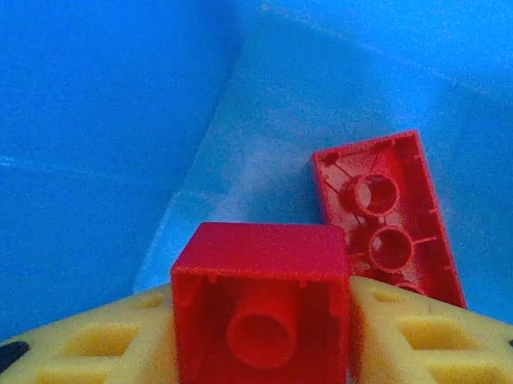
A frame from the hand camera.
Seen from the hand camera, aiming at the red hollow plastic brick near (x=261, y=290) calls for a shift up.
